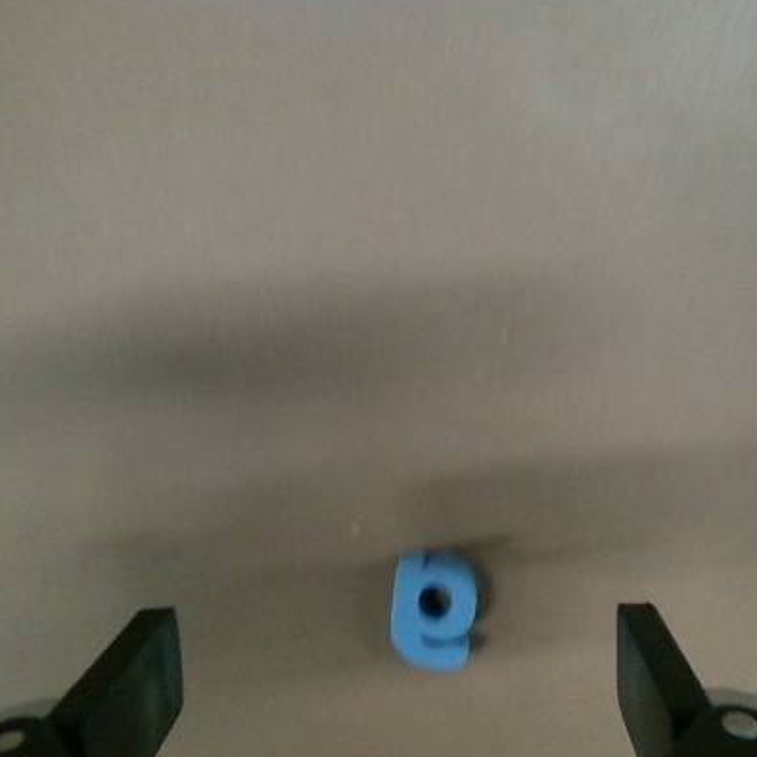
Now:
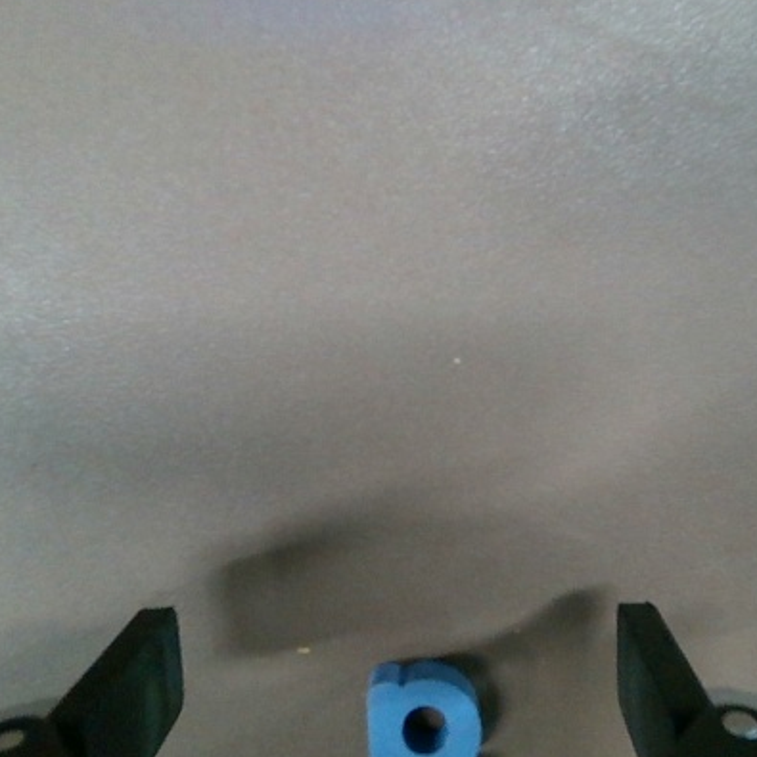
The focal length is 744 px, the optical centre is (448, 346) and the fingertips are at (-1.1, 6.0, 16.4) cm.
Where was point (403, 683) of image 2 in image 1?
[424, 567]
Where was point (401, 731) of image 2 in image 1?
[417, 602]
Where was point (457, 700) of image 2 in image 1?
[462, 585]
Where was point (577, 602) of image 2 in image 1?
[569, 525]
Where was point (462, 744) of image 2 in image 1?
[460, 618]
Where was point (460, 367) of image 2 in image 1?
[487, 315]
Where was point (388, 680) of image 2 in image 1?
[413, 563]
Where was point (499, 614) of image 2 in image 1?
[503, 524]
